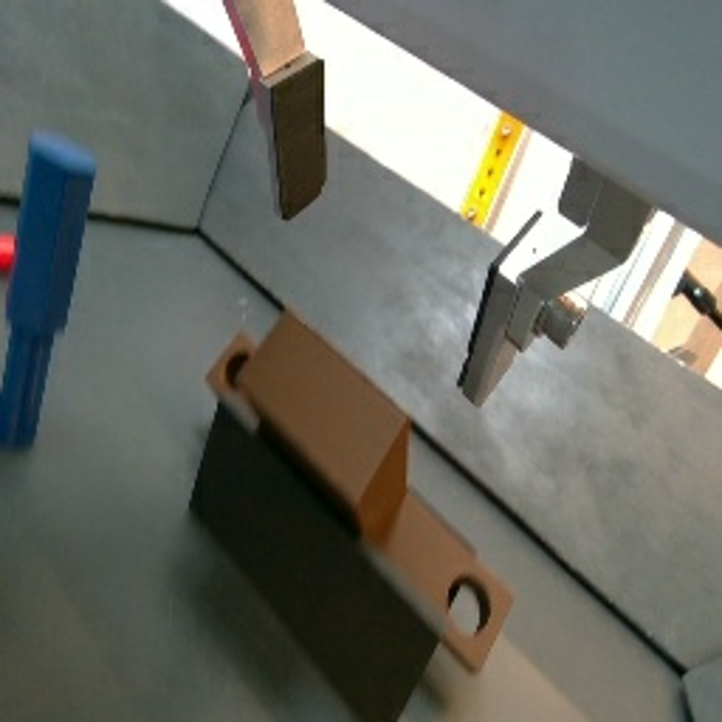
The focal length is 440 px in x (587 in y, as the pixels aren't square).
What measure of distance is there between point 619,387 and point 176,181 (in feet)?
1.590

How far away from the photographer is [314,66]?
0.139 metres

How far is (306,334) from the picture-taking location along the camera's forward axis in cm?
17.1

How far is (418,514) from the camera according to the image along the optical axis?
212mm

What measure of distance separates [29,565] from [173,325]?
7.68 inches

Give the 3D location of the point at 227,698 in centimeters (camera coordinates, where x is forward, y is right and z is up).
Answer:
(15.9, -4.6, -9.1)

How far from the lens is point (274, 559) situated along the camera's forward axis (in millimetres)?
192

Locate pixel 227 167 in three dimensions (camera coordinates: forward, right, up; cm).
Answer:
(55.5, -15.8, 18.6)

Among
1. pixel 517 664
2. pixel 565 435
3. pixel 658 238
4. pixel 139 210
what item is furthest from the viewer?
pixel 658 238

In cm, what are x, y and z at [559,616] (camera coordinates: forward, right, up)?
(30.3, 14.3, -13.1)

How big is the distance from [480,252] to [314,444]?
1.242ft

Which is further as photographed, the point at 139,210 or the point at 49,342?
the point at 139,210

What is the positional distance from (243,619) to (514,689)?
5.81 inches

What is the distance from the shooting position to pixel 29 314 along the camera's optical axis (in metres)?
0.171

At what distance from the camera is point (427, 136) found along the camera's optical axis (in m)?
0.582

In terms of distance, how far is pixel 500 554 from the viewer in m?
0.325

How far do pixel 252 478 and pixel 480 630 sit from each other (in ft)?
0.369

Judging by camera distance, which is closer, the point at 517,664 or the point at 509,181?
the point at 517,664

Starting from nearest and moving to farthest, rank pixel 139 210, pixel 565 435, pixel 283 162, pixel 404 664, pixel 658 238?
pixel 283 162
pixel 404 664
pixel 565 435
pixel 139 210
pixel 658 238

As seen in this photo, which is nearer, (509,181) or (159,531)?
(159,531)

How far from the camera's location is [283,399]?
0.163 metres

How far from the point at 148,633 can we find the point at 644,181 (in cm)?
18.0

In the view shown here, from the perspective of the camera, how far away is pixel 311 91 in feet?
0.465
